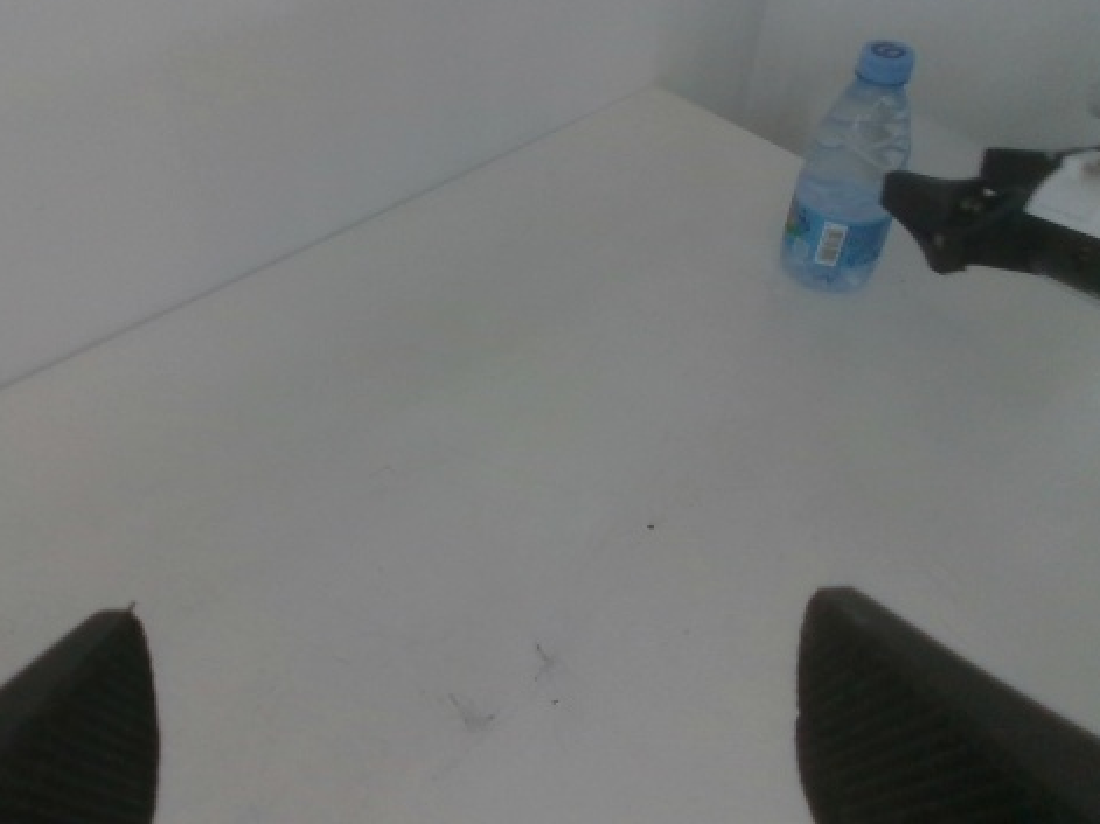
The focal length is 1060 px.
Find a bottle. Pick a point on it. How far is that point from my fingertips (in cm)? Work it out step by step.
Where the fingertips would meet: pixel (488, 662), depth ≈ 11.9 cm
Bottle: pixel (846, 171), depth ≈ 66.0 cm
Forward = object depth - fingertip depth = 66.0 - 11.9 = 54.1 cm
Right of the fingertips ≈ 23.9 cm
Down from the fingertips ≈ -17.6 cm
Distance = √(forward² + right² + down²) = √(54.1² + 23.9² + (-17.6)²) = 61.7 cm
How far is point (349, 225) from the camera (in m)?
0.78
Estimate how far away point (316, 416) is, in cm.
63.2
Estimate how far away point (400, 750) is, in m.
0.49
